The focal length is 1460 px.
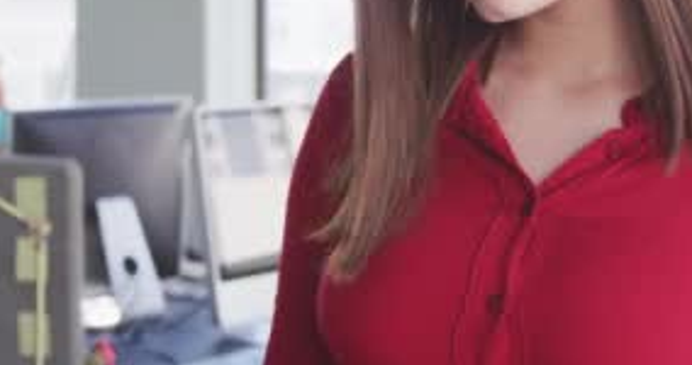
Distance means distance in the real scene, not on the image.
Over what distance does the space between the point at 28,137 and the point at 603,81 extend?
6.96 ft

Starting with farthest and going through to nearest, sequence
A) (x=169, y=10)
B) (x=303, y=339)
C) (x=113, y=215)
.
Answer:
(x=169, y=10) → (x=113, y=215) → (x=303, y=339)

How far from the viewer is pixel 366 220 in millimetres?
1041

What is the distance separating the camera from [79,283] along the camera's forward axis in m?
2.46

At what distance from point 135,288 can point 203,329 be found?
21 cm

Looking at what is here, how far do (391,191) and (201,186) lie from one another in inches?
73.2

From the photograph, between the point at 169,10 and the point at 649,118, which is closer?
the point at 649,118

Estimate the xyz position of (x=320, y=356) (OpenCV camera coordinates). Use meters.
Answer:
(-0.02, 0.14, 1.15)

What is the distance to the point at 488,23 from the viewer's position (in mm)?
1161

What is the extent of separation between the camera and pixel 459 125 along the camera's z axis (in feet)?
3.56

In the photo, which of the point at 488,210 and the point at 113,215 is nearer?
the point at 488,210

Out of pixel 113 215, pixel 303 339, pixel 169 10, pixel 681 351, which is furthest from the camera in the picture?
pixel 169 10

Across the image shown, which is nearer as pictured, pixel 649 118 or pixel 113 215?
pixel 649 118

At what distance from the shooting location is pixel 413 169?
41.8 inches

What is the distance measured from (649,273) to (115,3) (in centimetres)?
443

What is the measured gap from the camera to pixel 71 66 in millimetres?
5801

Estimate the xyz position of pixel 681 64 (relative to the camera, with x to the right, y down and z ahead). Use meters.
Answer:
(0.23, -0.08, 1.00)

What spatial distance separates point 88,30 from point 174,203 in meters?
2.19

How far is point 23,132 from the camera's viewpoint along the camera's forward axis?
3.02m

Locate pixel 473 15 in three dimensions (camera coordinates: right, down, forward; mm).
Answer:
(102, -133, 1166)

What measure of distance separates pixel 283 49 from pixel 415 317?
436 cm

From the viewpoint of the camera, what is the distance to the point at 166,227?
3.27 metres

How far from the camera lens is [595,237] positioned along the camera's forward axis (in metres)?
0.98
